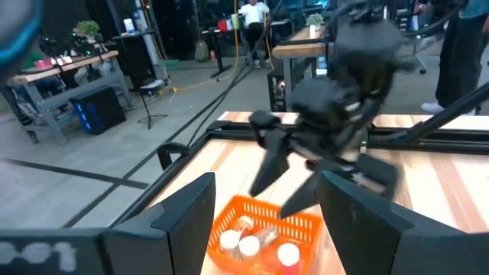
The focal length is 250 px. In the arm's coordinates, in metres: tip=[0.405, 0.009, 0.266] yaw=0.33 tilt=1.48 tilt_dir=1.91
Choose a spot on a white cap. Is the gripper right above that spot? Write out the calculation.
White cap: at (287, 253)
Going straight down, the gripper lands: below the image
Gap right in the image ≈ 0.019 m
Gap up in the image ≈ 0.126 m
Image right, in the arm's axes = (cos(yaw), sin(yaw)) = (cos(0.33), sin(0.33)) = (0.946, 0.324)
Image up, in the arm's axes = (-sin(yaw), cos(yaw)) = (-0.324, 0.946)
Move = gap right × image right + gap up × image up = 0.019 × (0.946, 0.324) + 0.126 × (-0.324, 0.946) = (-0.023, 0.125) m
New position = tip + move = (0.405, 0.009) + (-0.023, 0.125) = (0.382, 0.134) m
Length of the move = √((-0.023)² + 0.125²) = 0.127 m
Lined up (within 0.02 m)? 0.127 ≥ 0.02, so no
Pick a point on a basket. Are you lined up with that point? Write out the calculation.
Basket: at (299, 228)
Going straight down, the gripper lands: below the image
Gap right in the image ≈ 0.046 m
Gap up in the image ≈ 0.193 m
Image right, in the arm's axes = (cos(yaw), sin(yaw)) = (cos(0.33), sin(0.33)) = (0.946, 0.324)
Image up, in the arm's axes = (-sin(yaw), cos(yaw)) = (-0.324, 0.946)
Move = gap right × image right + gap up × image up = 0.046 × (0.946, 0.324) + 0.193 × (-0.324, 0.946) = (-0.019, 0.197) m
New position = tip + move = (0.405, 0.009) + (-0.019, 0.197) = (0.386, 0.206) m
Length of the move = √((-0.019)² + 0.197²) = 0.198 m
Lined up (within 0.02 m)? 0.198 ≥ 0.02, so no
